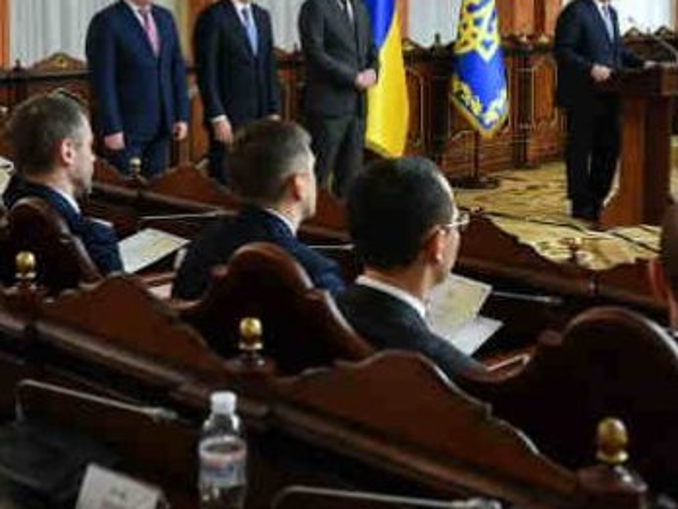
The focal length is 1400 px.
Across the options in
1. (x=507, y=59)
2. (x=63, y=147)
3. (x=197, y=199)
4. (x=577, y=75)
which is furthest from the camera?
(x=507, y=59)

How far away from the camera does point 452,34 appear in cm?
1270

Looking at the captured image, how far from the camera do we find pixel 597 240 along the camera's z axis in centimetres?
735

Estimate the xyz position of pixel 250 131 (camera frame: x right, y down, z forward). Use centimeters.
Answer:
(-19, -26, 298)

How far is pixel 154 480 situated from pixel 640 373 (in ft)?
2.42

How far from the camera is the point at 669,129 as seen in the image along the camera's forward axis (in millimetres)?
7680

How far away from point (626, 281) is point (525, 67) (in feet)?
25.6

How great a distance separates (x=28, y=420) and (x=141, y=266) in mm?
1497

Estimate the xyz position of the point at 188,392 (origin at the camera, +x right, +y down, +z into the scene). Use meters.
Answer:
(-0.22, 0.20, 2.01)

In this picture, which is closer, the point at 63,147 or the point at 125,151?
the point at 63,147

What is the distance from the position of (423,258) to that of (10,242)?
3.17ft

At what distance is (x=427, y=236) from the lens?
7.44 feet

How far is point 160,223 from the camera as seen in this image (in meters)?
4.13

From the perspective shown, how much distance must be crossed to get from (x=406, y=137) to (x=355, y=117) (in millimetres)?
1723

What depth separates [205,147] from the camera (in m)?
8.58

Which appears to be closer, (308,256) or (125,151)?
(308,256)

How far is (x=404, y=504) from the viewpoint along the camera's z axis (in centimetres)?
169

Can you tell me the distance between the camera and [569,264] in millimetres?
2961

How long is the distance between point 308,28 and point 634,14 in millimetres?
8645

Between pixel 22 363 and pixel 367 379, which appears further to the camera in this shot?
pixel 22 363

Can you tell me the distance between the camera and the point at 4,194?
358cm

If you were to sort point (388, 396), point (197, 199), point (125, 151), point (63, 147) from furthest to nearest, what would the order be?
1. point (125, 151)
2. point (197, 199)
3. point (63, 147)
4. point (388, 396)

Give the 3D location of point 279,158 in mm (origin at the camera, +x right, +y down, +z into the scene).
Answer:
(-123, -198, 2901)
